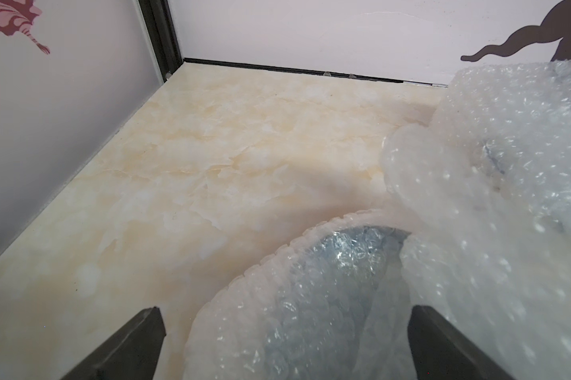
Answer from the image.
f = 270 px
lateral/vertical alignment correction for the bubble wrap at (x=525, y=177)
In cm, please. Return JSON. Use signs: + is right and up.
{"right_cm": 16.0, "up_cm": 0.9}
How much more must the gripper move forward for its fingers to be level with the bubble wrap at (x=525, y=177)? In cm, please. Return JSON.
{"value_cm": 9.3}
